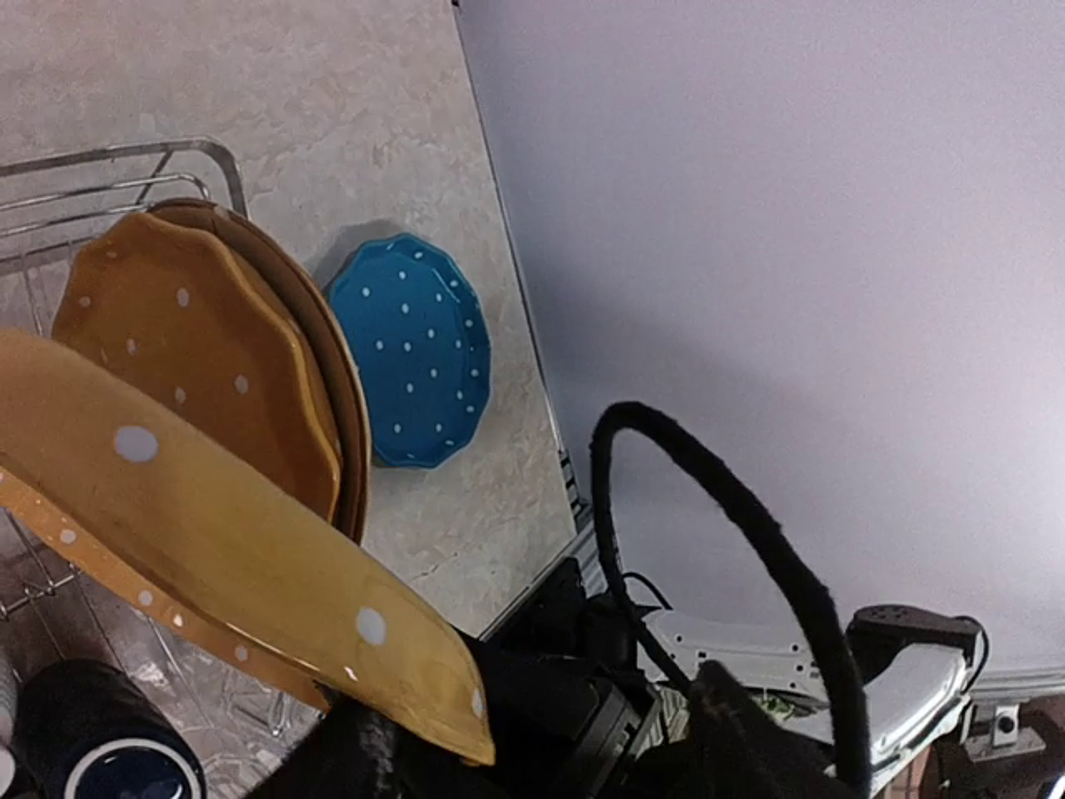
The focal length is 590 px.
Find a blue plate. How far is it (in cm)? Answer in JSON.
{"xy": [405, 303], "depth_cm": 49.5}
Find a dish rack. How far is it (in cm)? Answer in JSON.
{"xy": [60, 200], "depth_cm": 25.6}
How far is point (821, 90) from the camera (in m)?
0.496
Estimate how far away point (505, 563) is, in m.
0.602
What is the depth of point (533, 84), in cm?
64.8
